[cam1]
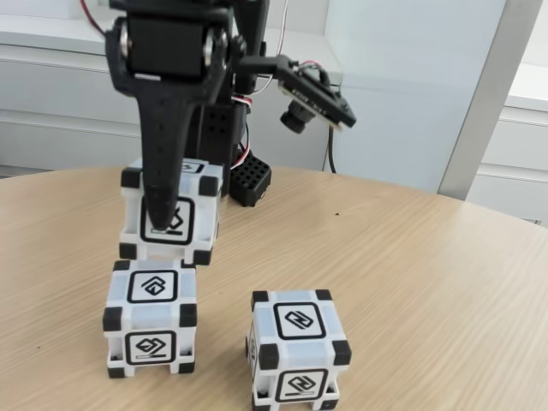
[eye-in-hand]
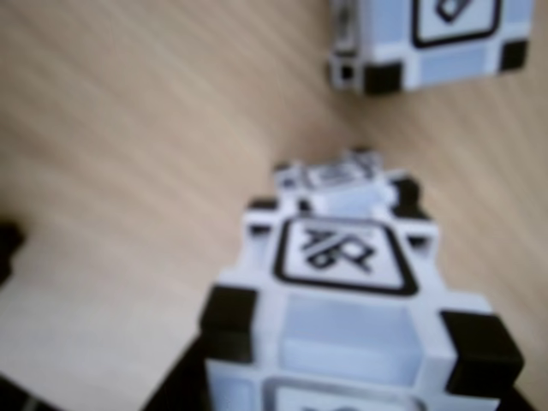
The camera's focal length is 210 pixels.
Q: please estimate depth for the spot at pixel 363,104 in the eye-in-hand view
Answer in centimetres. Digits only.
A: 12.3
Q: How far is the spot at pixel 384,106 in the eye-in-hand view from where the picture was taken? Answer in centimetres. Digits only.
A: 12.2
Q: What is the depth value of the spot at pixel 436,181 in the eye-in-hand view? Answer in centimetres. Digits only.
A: 13.5
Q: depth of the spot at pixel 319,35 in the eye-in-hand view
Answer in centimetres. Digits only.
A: 11.3
